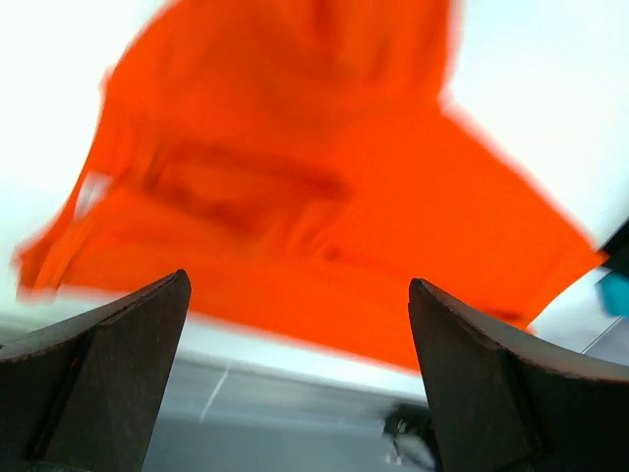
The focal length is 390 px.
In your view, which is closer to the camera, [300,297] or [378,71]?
[378,71]

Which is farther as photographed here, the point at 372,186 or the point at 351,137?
the point at 372,186

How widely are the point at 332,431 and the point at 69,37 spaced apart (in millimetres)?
578

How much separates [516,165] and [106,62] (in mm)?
390

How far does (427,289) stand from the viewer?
130mm

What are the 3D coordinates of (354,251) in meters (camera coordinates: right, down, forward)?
(0.044, 0.013, 0.408)

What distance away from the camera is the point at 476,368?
89 mm

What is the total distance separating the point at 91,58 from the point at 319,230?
0.229 m

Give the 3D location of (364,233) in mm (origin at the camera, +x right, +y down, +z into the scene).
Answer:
(53, -5, 398)

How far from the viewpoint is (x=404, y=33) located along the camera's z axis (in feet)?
0.993

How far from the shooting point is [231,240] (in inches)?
13.99

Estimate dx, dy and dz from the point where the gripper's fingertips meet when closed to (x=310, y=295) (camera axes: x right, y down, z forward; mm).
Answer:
(3, 45, 273)

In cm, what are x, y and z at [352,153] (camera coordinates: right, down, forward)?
(3.5, -7.6, 34.6)

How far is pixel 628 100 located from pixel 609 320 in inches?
16.59

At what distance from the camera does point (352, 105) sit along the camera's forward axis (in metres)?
0.323

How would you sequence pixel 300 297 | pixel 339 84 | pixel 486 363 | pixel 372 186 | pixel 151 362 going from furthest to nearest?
pixel 300 297 → pixel 372 186 → pixel 339 84 → pixel 151 362 → pixel 486 363

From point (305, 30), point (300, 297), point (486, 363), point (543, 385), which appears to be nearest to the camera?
point (543, 385)

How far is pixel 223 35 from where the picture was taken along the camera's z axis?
26.6 centimetres

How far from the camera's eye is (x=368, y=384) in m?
0.550

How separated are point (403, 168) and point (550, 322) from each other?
0.420 metres

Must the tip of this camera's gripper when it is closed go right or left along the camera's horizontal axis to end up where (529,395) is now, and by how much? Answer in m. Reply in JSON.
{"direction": "right", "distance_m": 0.044}

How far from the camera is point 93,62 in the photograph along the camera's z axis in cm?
25.5

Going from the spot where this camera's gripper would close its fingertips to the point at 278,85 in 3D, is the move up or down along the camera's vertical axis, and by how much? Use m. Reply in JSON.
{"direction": "up", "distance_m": 0.135}

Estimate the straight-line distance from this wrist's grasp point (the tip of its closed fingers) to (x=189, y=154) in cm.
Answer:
19.5

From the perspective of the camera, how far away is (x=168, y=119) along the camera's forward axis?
0.931 feet

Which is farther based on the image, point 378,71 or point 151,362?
point 378,71

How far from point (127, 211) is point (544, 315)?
0.594 m
